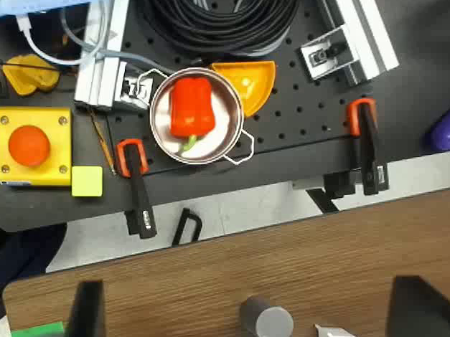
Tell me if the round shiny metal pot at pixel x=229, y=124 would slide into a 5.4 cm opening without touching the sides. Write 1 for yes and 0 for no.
0

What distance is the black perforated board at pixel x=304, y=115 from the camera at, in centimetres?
61.0 cm

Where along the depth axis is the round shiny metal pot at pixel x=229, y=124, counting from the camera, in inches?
22.9 in

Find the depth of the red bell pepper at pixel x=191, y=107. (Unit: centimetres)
55.4 cm

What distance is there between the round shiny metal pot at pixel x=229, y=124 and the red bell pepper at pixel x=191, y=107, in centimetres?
5.2 cm

